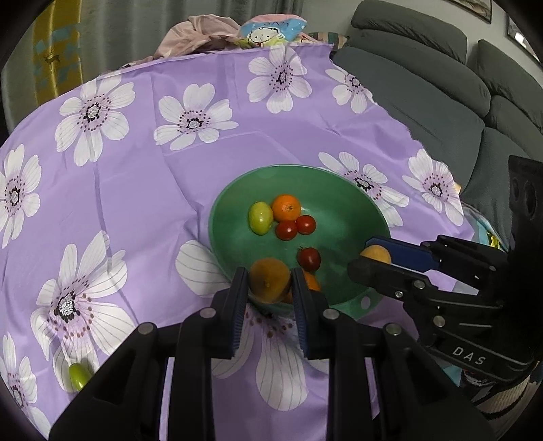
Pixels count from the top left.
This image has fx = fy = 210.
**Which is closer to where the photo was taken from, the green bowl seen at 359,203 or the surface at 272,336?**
The surface at 272,336.

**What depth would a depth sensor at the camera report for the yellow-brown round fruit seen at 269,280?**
10.9 cm.

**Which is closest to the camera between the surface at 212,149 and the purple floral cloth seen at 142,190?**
The purple floral cloth seen at 142,190.

